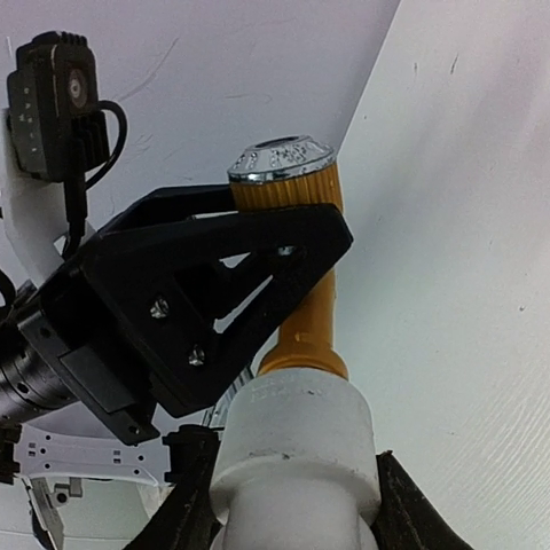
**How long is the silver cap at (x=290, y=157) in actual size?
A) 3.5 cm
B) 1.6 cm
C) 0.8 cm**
A) 3.5 cm

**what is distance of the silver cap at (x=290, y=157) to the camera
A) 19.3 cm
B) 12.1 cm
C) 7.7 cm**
B) 12.1 cm

